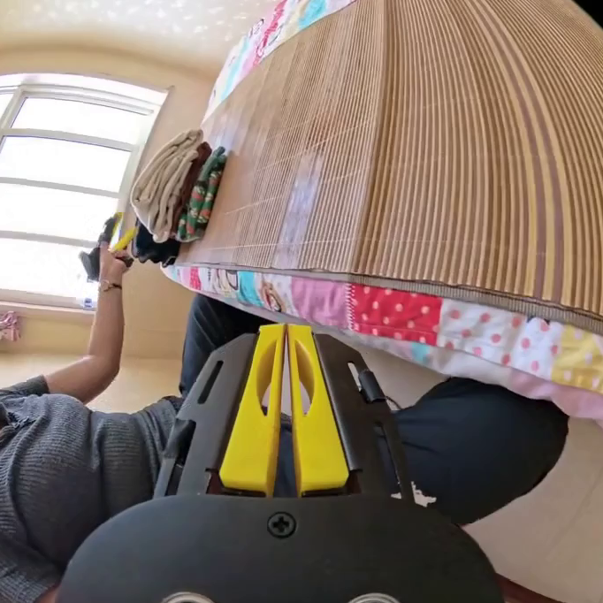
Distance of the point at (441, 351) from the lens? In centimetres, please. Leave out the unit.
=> 19.5
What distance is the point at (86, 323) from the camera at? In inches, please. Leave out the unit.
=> 48.8
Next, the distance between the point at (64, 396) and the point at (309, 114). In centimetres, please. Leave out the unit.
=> 63.9
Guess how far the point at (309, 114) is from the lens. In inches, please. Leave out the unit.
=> 14.9
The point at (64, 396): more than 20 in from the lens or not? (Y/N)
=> N
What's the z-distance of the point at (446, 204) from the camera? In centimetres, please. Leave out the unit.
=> 19.3
